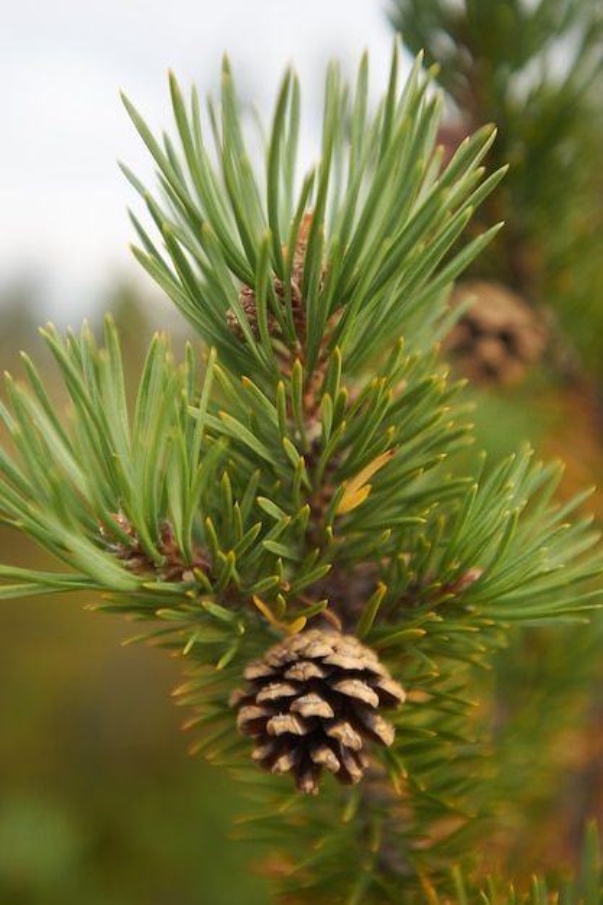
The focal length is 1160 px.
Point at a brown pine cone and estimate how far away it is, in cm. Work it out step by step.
Position in the image: (315, 707)
Edge pixels: (256, 740), (385, 668)
Apparent size = √((385 − 256)² + (740 − 668)²) = 148 px
True size ≈ 3.3 cm
Depth = focal length × true size ÷ apparent size = 1160 × 3.3 ÷ 148 = 25.9 cm
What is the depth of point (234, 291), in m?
0.256
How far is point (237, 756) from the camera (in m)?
0.312
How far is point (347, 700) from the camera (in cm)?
26.1
